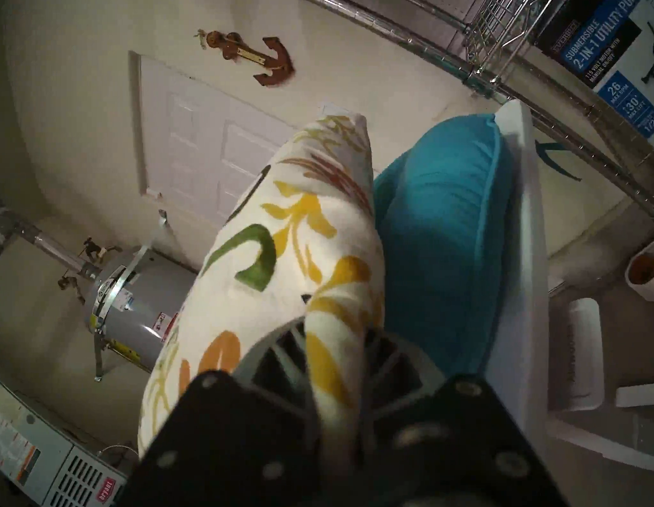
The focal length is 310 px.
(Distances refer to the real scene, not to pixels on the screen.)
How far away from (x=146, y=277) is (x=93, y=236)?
0.946 m

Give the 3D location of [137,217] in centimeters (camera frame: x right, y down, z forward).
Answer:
(-118.3, -21.7, 187.2)

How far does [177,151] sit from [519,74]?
1399mm

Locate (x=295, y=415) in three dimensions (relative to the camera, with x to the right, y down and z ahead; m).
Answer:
(-0.008, 0.039, 0.074)

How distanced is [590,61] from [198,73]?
3.842ft

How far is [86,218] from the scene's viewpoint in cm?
211.0

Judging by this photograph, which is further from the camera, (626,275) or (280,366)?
(626,275)

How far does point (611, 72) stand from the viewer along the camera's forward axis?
1.055ft

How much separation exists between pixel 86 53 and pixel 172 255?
4.178ft

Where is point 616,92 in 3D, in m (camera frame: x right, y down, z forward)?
(0.403, -0.222, 0.336)

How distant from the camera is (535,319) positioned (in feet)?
0.573

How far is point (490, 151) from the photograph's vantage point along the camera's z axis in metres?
0.228

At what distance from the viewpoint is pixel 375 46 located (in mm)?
817

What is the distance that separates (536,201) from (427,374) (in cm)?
22.1

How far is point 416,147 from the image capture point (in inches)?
11.41

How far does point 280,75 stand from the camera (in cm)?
95.5

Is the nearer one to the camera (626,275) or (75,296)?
(626,275)

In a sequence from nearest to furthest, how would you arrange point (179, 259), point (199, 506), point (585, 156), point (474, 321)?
1. point (199, 506)
2. point (474, 321)
3. point (585, 156)
4. point (179, 259)

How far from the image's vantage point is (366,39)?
0.811 m

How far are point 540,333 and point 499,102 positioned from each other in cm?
33.9

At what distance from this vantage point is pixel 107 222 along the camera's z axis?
2.046 metres

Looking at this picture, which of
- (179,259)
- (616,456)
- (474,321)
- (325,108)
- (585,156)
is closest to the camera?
(474,321)

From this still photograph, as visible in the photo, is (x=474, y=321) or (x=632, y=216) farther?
(x=632, y=216)
